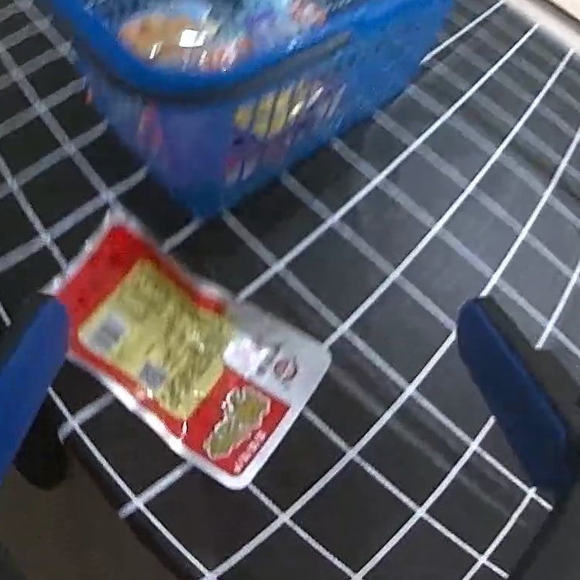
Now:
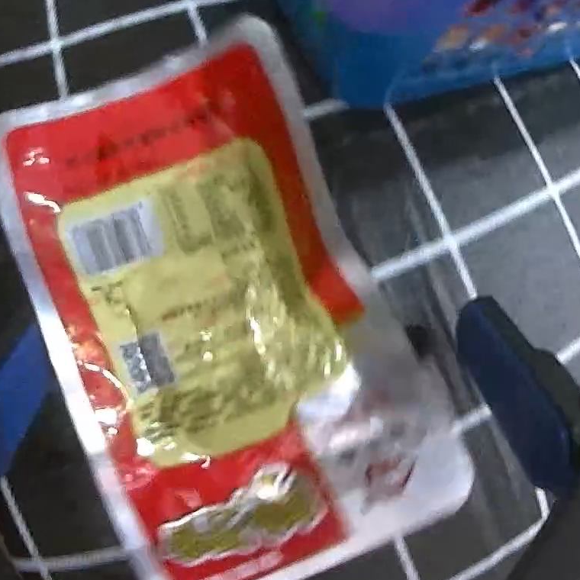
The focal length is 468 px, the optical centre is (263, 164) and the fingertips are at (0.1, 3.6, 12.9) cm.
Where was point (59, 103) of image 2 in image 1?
[62, 273]
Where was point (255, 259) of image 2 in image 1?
[171, 308]
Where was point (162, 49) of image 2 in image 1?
[84, 237]
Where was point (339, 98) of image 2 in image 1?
[198, 216]
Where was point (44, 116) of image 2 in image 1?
[57, 286]
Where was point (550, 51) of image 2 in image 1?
[304, 149]
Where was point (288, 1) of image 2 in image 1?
[156, 177]
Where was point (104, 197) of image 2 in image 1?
[92, 317]
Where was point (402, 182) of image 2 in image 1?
[244, 246]
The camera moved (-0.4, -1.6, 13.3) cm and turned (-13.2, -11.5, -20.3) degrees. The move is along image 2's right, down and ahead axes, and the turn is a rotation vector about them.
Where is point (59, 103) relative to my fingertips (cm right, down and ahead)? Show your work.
In image 1: (62, 273)
Lens distortion: too large to triangulate
Depth by eye ≈ 12.4 cm
Right of the camera ≈ -5.8 cm
Down from the camera ≈ -1.8 cm
From the fingertips = (right, down, depth) - fingertips = (-5.8, -1.8, 12.4) - (0.1, 3.6, 12.9) = (-5.9, -5.4, -0.5) cm
Between the fingers? no
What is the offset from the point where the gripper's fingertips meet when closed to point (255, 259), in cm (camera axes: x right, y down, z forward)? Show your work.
In image 1: (171, 308)
Lens distortion: too large to triangulate
Depth by eye ≈ 11.7 cm
Right of the camera = (x - centre x) × depth / focal length = (255 - 263) × 11.7 / 468 = -0.2 cm
Down from the camera = (y - centre y) × depth / focal length = (259 - 164) × 11.7 / 468 = 2.4 cm
From the fingertips = (right, down, depth) - fingertips = (-0.2, 2.4, 11.7) - (0.1, 3.6, 12.9) = (-0.3, -1.2, -1.2) cm
Between the fingers? maybe
